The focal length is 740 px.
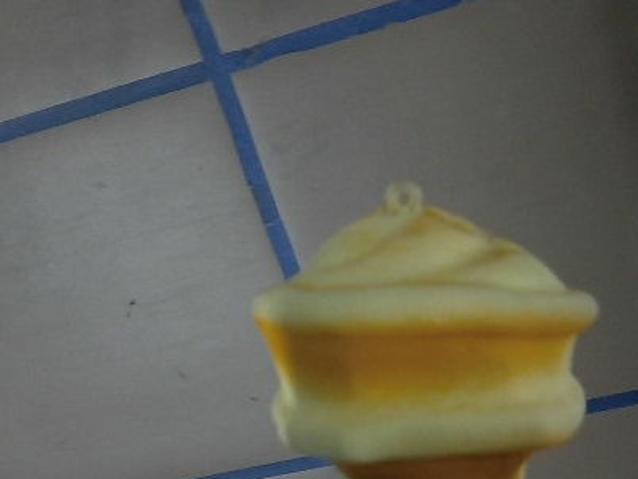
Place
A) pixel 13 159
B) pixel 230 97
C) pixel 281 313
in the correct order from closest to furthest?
pixel 281 313, pixel 230 97, pixel 13 159

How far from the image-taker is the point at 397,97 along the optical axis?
356mm

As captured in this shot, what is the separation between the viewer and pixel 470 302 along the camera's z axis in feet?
0.372

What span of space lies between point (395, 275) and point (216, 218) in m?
0.282

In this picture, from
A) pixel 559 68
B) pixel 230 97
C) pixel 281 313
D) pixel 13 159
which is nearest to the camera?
pixel 281 313

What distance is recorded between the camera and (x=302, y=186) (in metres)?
0.379

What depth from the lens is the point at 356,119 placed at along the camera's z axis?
362 mm

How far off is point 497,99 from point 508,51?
0.023 metres

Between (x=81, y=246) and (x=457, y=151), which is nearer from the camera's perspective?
(x=457, y=151)

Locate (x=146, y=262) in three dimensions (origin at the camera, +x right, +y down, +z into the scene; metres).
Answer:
(-0.093, 0.012, 0.407)

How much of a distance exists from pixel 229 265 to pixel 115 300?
0.230 feet

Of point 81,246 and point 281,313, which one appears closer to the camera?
point 281,313

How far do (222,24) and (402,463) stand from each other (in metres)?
0.278

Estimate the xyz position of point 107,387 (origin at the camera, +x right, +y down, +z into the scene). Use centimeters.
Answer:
(-12.5, 8.7, 44.4)

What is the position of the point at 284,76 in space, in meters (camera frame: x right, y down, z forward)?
(-0.016, -0.079, 0.358)

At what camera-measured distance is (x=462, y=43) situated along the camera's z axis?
1.121 feet

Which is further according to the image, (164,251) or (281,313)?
(164,251)

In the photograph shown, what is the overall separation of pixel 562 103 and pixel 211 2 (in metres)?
0.173

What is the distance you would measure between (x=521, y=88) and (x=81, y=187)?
23.0cm

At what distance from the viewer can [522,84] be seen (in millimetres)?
346

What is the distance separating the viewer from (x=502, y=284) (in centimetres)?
12.0

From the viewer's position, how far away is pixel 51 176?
0.393 m

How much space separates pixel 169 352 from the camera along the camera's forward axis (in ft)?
1.409
